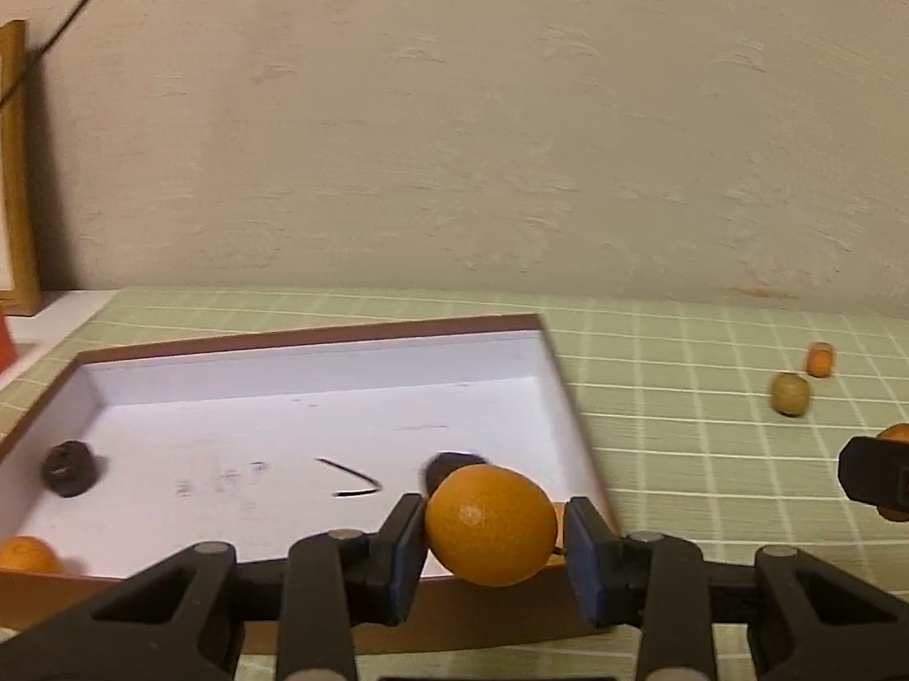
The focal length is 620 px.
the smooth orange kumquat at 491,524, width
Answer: 3.2 cm
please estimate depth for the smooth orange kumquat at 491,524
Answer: 13.7 cm
